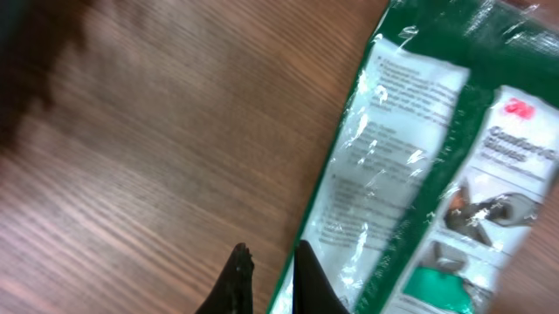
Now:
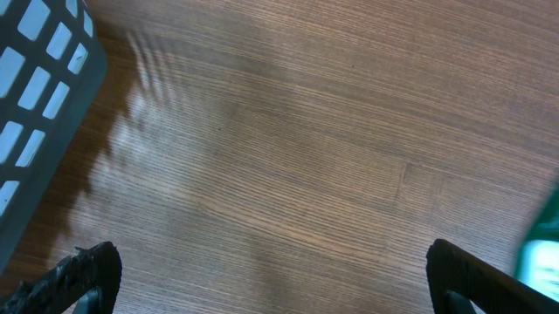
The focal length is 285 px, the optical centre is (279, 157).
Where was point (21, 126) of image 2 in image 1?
out of view
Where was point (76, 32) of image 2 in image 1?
out of view
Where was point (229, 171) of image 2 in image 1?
[334, 18]
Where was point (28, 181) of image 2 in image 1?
out of view
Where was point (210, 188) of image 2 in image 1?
[299, 36]
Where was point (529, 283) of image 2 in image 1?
out of view
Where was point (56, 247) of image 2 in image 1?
[63, 59]
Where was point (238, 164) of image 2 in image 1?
[350, 11]
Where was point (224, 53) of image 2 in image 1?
out of view
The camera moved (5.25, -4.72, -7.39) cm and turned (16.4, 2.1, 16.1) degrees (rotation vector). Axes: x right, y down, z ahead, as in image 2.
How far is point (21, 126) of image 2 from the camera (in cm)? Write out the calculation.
In image 1: out of view, so can't triangulate
Depth: about 17.3 cm
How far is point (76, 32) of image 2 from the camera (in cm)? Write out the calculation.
In image 1: out of view, so can't triangulate
Depth: about 19.0 cm
